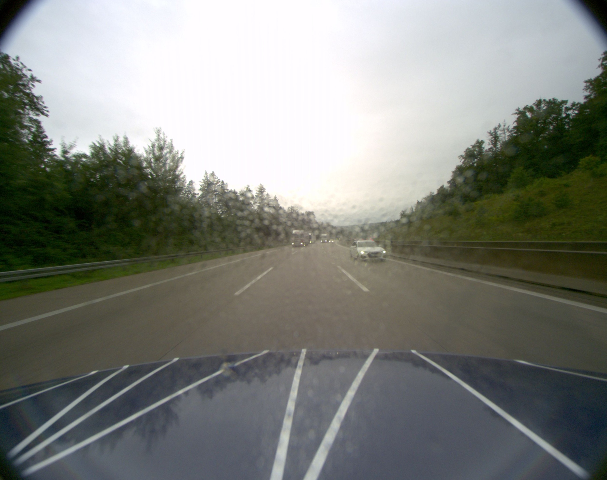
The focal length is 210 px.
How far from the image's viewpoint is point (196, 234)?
29.1 m

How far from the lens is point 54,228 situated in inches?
520

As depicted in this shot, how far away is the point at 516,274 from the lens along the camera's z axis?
705 cm

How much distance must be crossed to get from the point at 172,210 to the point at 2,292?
14.6 m

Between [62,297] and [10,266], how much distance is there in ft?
19.0

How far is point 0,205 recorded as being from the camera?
42.3 feet

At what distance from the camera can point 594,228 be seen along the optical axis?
23.1m

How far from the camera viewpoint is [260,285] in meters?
8.04

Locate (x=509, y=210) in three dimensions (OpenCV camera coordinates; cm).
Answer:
(3816, -594, 3966)

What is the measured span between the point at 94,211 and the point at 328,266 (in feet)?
50.9

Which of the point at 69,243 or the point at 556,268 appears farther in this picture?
the point at 69,243

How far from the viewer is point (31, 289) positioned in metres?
7.49

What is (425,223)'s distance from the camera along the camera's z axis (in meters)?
75.1

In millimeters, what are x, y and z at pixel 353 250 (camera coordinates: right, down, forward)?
(3842, 675, 16957)

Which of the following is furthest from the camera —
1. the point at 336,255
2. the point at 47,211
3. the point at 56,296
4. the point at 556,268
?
the point at 336,255

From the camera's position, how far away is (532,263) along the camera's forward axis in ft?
21.3

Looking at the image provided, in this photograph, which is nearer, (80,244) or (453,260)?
(453,260)

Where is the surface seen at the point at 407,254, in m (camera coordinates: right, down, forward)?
(7.24, 0.86, 14.97)

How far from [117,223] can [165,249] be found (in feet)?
12.7

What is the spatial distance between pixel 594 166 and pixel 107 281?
54.7 metres

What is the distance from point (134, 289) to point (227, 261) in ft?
33.2

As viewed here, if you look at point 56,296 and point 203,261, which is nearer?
point 56,296

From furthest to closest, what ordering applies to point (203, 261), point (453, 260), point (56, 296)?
point (203, 261)
point (453, 260)
point (56, 296)
